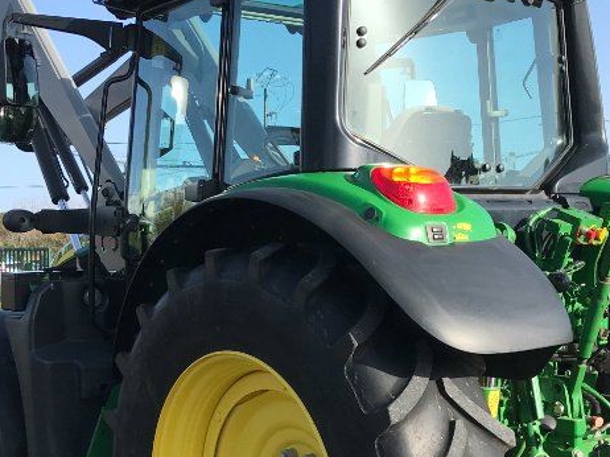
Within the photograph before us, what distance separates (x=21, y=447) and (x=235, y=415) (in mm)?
1217

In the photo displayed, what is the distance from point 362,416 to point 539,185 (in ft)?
5.05

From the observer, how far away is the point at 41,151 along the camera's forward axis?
4.99 metres

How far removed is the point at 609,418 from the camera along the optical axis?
3.17m

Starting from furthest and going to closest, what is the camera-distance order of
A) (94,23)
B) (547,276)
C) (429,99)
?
(94,23), (429,99), (547,276)

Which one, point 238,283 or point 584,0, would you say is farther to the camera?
point 584,0

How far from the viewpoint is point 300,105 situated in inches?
124

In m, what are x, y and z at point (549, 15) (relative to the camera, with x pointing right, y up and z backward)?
(0.91, 0.79, -3.72)

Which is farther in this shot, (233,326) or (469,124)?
(469,124)

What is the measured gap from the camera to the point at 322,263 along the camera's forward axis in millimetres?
2597

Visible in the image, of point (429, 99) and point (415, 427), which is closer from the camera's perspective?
point (415, 427)

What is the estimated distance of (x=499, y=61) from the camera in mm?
3615

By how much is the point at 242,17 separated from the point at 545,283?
1.51 m

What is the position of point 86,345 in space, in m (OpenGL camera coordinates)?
(-0.87, -0.47, -3.88)

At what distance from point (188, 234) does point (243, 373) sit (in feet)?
1.69

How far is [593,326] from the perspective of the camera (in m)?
2.94

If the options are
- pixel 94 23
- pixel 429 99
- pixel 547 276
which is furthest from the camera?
pixel 94 23

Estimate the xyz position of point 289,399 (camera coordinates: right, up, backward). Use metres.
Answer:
(-0.05, -0.51, -2.90)

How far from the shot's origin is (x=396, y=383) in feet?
7.79

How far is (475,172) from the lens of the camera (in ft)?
11.2

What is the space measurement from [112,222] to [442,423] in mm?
2076

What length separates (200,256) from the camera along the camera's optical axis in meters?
3.26

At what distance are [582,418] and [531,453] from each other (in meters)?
0.20
